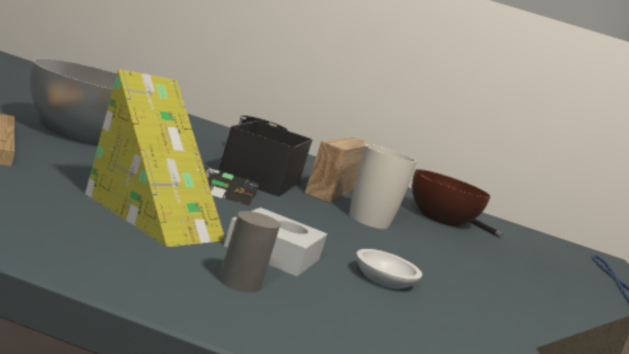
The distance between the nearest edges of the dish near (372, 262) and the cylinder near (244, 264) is 0.108 m.
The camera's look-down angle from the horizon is 11 degrees.
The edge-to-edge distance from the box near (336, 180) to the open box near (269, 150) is 0.019 m.
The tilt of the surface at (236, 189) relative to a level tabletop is 15 degrees.
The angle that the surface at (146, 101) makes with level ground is 45 degrees.
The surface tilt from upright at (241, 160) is 0 degrees.
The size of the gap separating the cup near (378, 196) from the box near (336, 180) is 0.027 m.
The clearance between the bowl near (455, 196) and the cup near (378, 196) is 0.089 m.
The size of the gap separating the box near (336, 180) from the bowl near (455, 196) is 0.073 m.
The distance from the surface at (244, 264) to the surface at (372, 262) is 0.171 m.
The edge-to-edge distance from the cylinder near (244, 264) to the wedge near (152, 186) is 0.050 m.
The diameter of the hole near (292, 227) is 0.029 m.
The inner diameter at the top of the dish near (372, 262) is 0.051 m.
